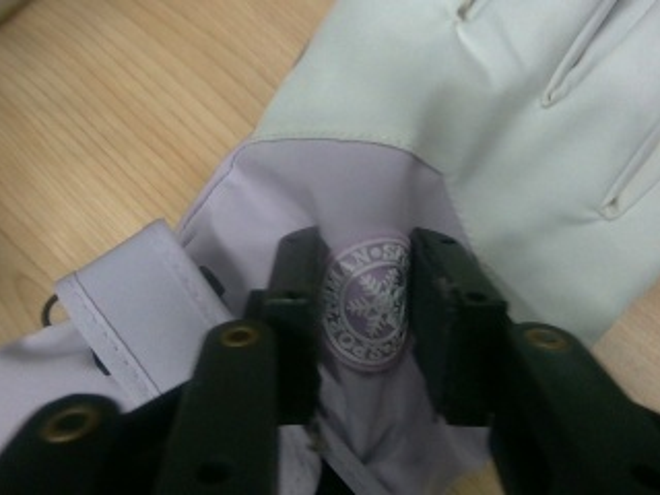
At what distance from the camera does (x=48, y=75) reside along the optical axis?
0.640ft

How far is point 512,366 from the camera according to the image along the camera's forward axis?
67mm

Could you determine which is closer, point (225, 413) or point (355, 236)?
point (225, 413)

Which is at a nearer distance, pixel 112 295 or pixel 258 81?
pixel 112 295

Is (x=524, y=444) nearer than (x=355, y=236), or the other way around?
(x=524, y=444)

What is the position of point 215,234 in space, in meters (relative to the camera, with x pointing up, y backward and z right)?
(0.003, -0.114, -0.029)

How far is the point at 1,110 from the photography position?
192mm

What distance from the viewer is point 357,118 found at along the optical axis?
10.3 centimetres

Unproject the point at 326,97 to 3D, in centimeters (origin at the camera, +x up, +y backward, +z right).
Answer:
(3.6, -10.7, -0.1)

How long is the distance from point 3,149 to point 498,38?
19.7 centimetres

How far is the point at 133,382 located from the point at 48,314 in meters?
0.106

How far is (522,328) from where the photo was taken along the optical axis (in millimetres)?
71

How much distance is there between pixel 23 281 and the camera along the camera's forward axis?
0.172 meters

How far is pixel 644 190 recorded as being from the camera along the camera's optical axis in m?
0.118

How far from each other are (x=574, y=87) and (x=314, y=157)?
67 mm

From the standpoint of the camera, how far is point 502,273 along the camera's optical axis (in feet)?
0.406

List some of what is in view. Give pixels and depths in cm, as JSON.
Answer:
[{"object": "round snowflake badge", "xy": [370, 304], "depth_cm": 9.5}]
